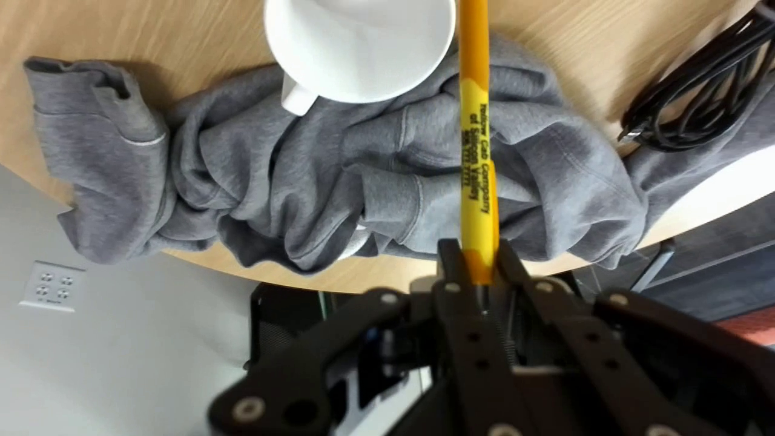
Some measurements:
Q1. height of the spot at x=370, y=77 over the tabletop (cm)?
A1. 7.5 centimeters

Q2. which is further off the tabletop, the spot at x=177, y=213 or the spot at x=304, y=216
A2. the spot at x=304, y=216

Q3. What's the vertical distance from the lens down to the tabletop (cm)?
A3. 28.5 centimeters

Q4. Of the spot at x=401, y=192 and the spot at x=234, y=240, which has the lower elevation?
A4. the spot at x=234, y=240

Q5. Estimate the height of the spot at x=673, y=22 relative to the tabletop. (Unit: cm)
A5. 0.0 centimeters

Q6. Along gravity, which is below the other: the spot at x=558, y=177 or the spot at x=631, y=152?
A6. the spot at x=631, y=152

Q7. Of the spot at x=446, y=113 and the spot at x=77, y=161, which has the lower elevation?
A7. the spot at x=77, y=161

